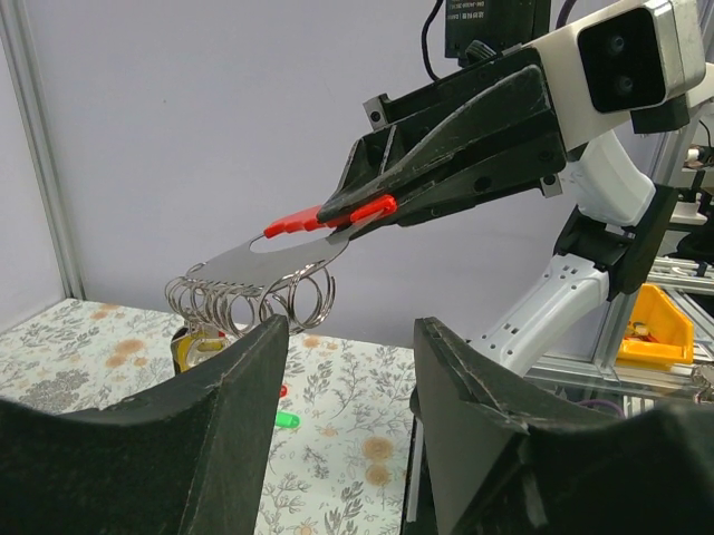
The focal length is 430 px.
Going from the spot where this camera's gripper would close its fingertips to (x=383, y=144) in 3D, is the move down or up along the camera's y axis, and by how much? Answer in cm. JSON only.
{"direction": "up", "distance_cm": 9.0}

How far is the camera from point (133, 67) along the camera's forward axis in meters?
0.708

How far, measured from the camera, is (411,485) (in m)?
0.481

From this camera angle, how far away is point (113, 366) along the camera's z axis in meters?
0.669

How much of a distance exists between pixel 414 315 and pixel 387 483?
34.3cm

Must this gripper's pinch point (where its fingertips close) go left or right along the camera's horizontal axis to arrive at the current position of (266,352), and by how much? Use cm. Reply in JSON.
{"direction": "left", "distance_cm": 2.2}

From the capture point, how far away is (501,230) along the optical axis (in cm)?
70.0

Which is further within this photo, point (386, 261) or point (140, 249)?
point (140, 249)

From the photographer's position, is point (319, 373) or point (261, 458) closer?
point (261, 458)

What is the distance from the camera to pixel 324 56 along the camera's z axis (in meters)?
0.646

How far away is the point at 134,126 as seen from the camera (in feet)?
2.458

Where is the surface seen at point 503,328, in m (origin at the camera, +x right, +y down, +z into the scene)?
(0.154, 0.059, 0.465)

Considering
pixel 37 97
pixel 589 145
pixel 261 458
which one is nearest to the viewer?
pixel 261 458

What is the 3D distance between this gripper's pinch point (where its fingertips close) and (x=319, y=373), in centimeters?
55.1

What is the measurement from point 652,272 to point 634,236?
77.0cm

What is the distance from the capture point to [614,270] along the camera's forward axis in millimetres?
478

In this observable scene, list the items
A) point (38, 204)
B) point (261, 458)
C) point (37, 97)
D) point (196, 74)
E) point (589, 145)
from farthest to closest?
point (38, 204) → point (37, 97) → point (196, 74) → point (589, 145) → point (261, 458)

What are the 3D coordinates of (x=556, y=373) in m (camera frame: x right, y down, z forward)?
(0.326, 0.167, 0.716)

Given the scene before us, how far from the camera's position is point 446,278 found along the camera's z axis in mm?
751

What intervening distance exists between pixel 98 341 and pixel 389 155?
27.72 inches

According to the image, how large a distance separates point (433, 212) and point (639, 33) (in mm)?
126

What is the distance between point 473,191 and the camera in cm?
21.5

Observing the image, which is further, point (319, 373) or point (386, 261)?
point (386, 261)

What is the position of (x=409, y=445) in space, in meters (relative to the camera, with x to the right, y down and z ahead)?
(0.064, 0.219, 0.550)

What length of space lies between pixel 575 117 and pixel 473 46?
0.292ft

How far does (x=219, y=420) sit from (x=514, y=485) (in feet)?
0.171

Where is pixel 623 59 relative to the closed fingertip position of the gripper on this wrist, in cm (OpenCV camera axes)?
(12.1, -11.4, 4.1)
